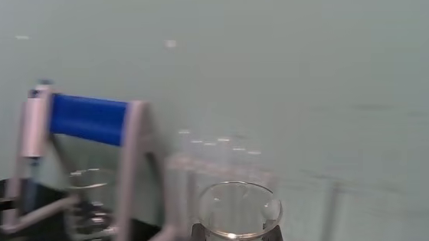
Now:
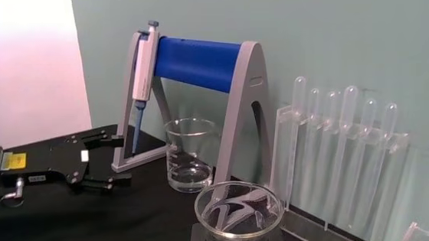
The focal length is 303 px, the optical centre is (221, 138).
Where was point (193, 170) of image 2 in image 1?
[96, 219]
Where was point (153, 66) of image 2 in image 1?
[47, 122]
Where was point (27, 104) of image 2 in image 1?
out of view
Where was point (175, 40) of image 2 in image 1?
[69, 97]
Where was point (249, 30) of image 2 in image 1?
[141, 87]
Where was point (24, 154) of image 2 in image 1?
out of view
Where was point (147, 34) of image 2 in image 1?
[38, 91]
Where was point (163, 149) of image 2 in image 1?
[62, 203]
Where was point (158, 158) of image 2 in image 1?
[57, 213]
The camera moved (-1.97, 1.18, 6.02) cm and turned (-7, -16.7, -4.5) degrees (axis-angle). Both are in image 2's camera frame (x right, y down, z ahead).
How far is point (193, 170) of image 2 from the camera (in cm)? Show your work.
Match in image 1: (96, 219)
Lens distortion: small
With the camera's turn undone = (96, 219) rotated by (7, 16.7, 4.5) degrees = (188, 170)
Disparity in x = 188 - 193 = -5 px, too small to triangulate
Depth ~ 54.2 cm
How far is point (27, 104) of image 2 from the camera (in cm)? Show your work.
Match in image 1: out of view, so can't triangulate
Depth ~ 94.4 cm
